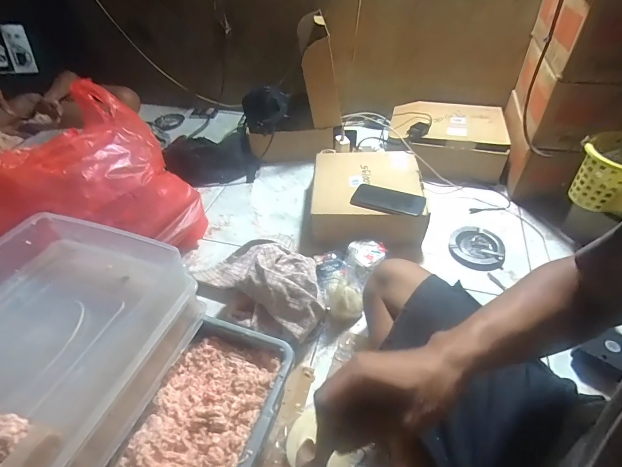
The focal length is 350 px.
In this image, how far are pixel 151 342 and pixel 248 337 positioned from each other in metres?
0.135

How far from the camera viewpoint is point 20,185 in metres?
0.583

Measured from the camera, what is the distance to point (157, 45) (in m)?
1.381

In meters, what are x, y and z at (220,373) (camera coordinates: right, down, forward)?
(-0.135, 0.210, 0.526)

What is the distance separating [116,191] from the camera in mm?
647

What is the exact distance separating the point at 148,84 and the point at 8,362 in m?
1.226

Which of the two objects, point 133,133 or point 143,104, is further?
point 143,104

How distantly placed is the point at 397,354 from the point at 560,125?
0.758 m

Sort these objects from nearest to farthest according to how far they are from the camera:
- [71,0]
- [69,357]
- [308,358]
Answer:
1. [69,357]
2. [308,358]
3. [71,0]

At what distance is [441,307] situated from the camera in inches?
20.83

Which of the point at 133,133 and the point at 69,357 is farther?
the point at 133,133

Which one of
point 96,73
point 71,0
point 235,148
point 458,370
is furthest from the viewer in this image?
point 96,73

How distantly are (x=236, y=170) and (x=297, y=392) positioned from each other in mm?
674

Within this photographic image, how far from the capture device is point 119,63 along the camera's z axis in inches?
52.26

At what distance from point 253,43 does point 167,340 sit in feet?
3.471

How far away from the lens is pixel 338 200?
797 mm

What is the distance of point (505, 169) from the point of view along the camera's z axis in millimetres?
960

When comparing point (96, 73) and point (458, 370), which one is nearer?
point (458, 370)

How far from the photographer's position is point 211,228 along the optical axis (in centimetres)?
90.2

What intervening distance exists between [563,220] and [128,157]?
103.0cm

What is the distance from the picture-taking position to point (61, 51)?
1.306 m

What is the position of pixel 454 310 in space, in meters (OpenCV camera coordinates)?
(0.215, 0.115, 0.526)

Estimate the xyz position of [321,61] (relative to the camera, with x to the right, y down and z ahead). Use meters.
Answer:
(0.027, -0.450, 0.916)
